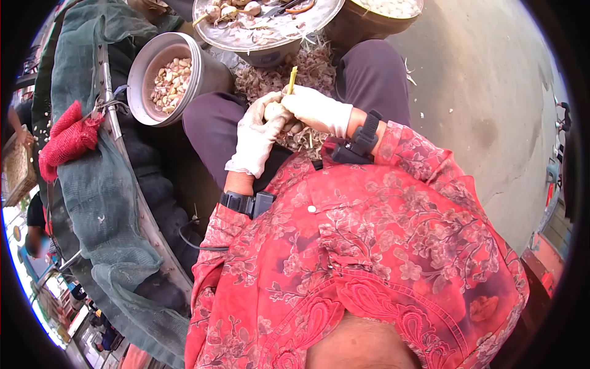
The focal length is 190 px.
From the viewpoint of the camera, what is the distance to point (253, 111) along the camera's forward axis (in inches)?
11.77

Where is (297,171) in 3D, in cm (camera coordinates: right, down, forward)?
(1.4, -0.8, 35.7)

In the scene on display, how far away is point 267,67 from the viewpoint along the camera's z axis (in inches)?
25.83

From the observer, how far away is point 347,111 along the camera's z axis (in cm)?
25.3

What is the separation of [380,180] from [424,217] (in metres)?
0.09

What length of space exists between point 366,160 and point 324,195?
10.8cm

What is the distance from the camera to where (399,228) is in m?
0.18

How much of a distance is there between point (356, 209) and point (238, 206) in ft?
0.63

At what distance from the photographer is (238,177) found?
30.9cm

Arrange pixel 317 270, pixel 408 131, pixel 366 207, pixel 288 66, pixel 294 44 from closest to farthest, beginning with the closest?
pixel 317 270 < pixel 366 207 < pixel 408 131 < pixel 294 44 < pixel 288 66

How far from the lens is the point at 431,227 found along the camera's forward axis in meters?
0.14

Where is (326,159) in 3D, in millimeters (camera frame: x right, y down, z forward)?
(69, -32, 357)

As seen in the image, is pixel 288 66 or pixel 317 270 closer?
pixel 317 270

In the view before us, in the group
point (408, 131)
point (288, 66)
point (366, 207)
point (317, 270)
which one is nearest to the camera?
point (317, 270)

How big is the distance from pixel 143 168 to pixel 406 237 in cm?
66.7

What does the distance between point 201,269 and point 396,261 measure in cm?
27.9

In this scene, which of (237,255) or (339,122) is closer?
(237,255)

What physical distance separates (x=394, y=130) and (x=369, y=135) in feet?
0.13

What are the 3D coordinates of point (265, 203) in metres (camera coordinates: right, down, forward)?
(-0.042, 0.047, 0.319)

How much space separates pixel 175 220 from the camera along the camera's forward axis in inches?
22.20

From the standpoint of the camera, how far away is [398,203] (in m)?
0.20

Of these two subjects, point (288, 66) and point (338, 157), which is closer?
point (338, 157)

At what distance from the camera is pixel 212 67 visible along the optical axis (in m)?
0.54
